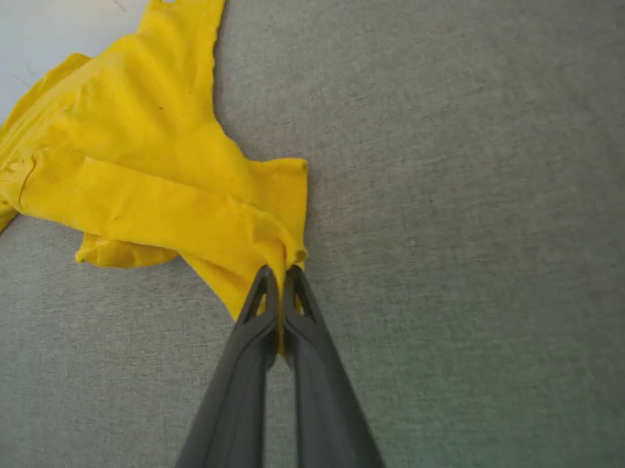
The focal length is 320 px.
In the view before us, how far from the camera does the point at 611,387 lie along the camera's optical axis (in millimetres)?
99

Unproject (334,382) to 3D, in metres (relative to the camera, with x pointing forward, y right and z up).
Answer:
(0.062, 0.004, -0.029)

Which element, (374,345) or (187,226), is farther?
(187,226)

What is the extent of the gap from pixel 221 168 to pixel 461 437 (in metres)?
0.146

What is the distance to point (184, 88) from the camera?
0.200 m

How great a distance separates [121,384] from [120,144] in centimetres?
14.0

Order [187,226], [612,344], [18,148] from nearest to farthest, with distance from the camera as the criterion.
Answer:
[612,344], [187,226], [18,148]

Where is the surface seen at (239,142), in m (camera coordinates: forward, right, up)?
(0.177, -0.041, 0.052)

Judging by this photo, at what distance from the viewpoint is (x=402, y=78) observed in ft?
0.514

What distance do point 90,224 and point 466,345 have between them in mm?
187

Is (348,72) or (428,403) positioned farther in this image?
(348,72)

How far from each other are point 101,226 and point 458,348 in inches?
6.93

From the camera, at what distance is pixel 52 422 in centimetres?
16.2

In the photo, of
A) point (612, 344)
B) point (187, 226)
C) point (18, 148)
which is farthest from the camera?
point (18, 148)

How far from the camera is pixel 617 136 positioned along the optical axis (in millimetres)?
120

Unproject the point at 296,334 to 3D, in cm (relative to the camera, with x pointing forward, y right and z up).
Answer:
(7.4, -0.4, -2.3)

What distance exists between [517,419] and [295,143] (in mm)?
140

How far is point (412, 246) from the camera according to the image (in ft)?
0.423

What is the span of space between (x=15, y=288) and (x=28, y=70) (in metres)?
0.521

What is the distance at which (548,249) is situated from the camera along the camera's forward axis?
11.5cm

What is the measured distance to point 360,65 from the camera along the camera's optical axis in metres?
0.169

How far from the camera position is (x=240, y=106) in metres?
0.188

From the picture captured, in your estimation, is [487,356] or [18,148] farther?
[18,148]
